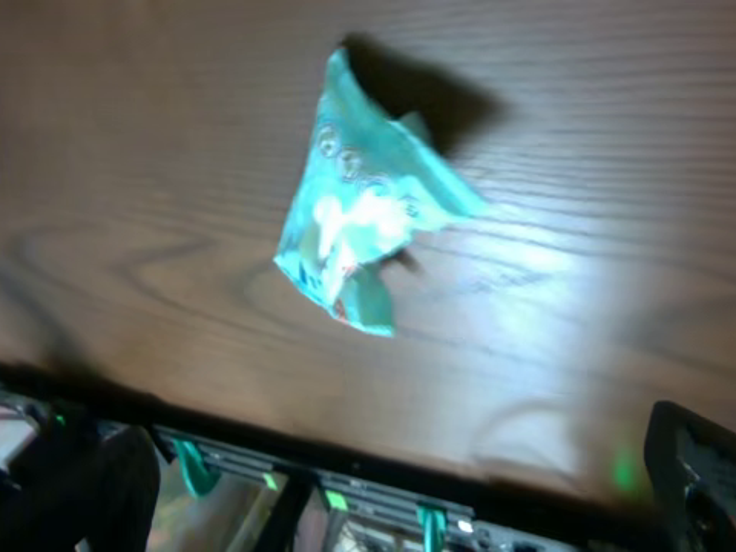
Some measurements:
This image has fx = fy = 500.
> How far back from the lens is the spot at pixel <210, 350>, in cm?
38.6
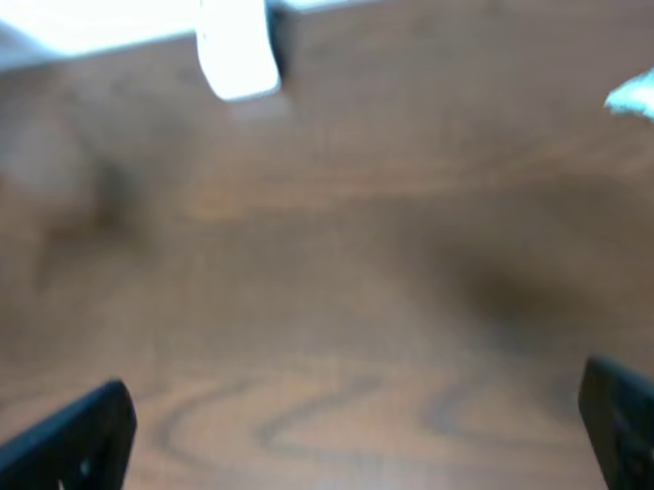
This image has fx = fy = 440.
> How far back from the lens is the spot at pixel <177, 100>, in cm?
60.5
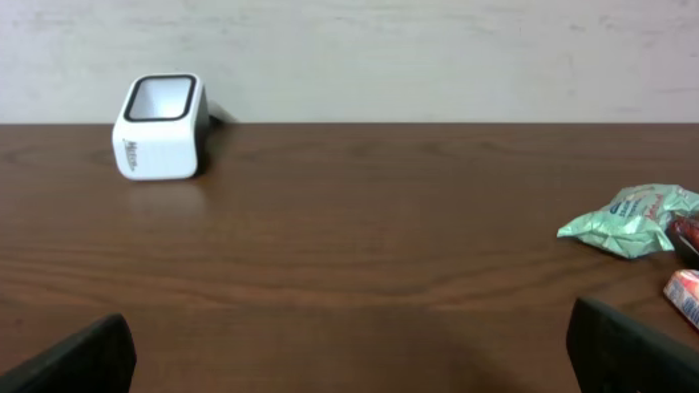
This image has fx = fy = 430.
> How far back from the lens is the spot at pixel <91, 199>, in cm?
44.7
